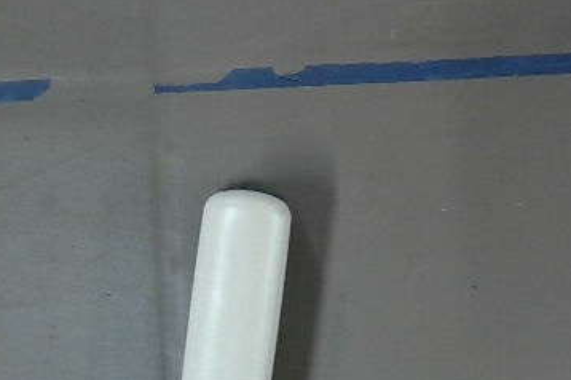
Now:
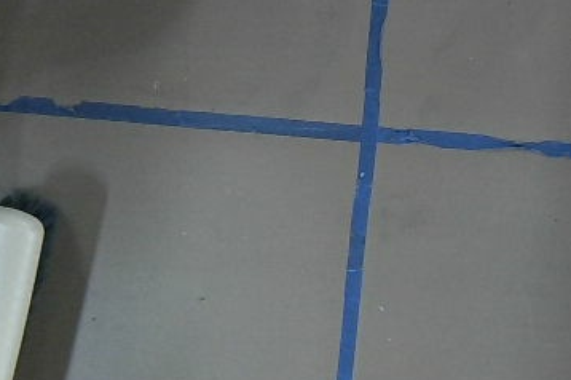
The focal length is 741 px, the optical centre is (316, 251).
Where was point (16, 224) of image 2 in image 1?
[257, 207]
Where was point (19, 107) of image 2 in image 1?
[232, 83]
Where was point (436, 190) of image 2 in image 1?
out of view
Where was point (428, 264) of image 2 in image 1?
out of view
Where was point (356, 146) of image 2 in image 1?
out of view
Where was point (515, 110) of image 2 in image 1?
out of view
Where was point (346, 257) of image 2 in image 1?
out of view
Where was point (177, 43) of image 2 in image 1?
out of view
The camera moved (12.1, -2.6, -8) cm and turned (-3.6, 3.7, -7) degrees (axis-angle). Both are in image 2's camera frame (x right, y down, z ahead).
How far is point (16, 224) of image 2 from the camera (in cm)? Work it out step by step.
In image 1: (257, 207)
Lens distortion: small
Corrected for the turn = (257, 207) rotated by (3.6, -3.7, 7) degrees = (217, 150)
Parallax in x = 217 − 16 = 201 px
Pixels from centre = 217 − 316 = -99 px
Depth = (focal length × move right − pixels from centre × move ahead) / parallax = (741 × 12.1 − (-99) × (-8)) / 201 = (8966.1 − 792) / 201 = 8174.1 / 201 = 40.7 cm
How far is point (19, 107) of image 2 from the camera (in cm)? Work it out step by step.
In image 1: (232, 83)
Lens distortion: small
Corrected for the turn = (232, 83) rotated by (3.6, -3.7, 7) degrees = (206, 19)
Parallax in x = 206 − 19 = 187 px
Pixels from centre = 206 − 316 = -110 px
Depth = (focal length × move right − pixels from centre × move ahead) / parallax = (741 × 12.1 − (-110) × (-8)) / 187 = (8966.1 − 880) / 187 = 8086.1 / 187 = 43.2 cm
